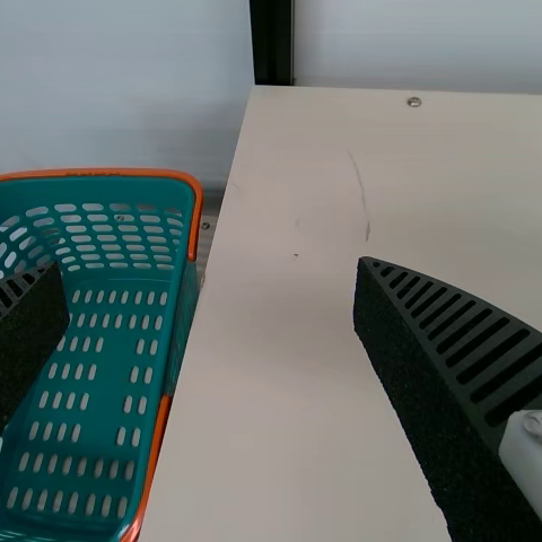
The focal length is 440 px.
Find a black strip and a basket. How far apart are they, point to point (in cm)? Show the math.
Black strip: at (265, 50), depth: about 48.2 cm
Basket: at (67, 473), depth: about 44.0 cm
Difference across the image: about 49.0 cm
Depth difference = 48.2 - 44.0 = 4.2 cm
Straight-line distance = sqrt(difference across the image^2 + depth difference^2) = sqrt(49.0^2 + 4.2^2) = 49.2 cm
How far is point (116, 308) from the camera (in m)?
0.537
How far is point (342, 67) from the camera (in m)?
0.513
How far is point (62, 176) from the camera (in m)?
0.463
